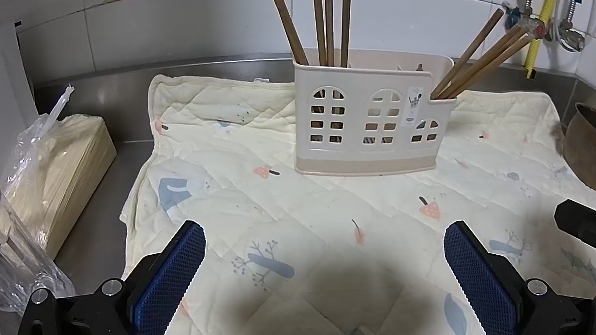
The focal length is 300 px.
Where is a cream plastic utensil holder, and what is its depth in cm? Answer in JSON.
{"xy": [368, 116], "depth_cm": 33.1}
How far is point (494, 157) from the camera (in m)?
0.421
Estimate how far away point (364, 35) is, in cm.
42.5
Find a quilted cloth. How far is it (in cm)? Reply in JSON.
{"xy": [325, 299], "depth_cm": 23.4}
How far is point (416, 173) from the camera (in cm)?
38.4
